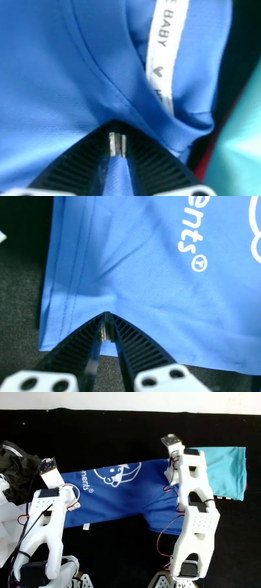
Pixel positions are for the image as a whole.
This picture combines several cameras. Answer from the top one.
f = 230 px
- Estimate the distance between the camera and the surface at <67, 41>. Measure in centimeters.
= 11.4
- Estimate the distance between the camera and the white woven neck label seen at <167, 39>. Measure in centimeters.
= 10.8
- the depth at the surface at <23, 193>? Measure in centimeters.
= 7.5
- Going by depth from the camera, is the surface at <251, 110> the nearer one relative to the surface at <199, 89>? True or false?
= True
